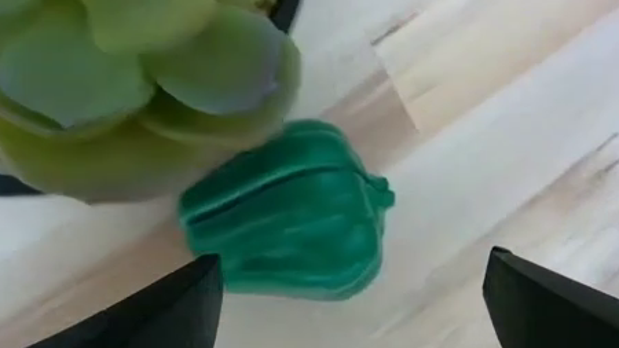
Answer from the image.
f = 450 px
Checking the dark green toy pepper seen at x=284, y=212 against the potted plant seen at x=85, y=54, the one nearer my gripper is the dark green toy pepper.
